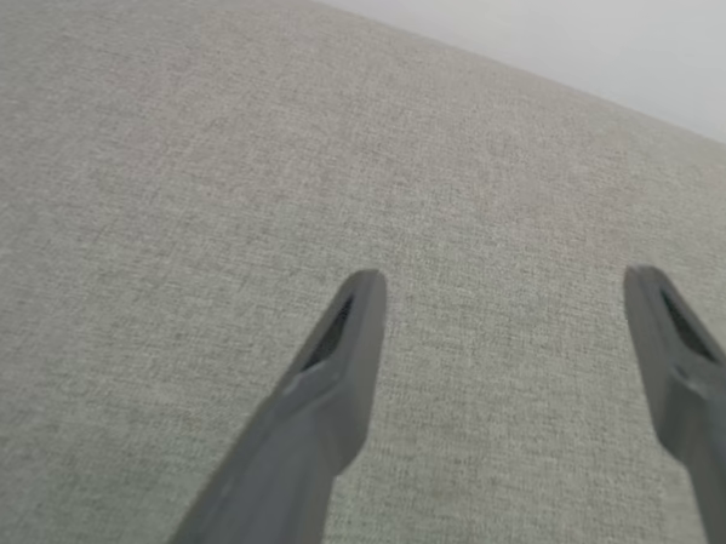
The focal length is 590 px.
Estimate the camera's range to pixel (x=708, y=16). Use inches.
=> 18.6 inches.
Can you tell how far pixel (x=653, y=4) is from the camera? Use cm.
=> 47.5 centimetres.
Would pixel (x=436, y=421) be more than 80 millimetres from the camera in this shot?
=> Yes.
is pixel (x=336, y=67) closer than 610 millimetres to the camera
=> Yes.
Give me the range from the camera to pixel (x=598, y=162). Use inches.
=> 11.5 inches.
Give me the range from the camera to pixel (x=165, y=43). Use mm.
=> 301 millimetres.
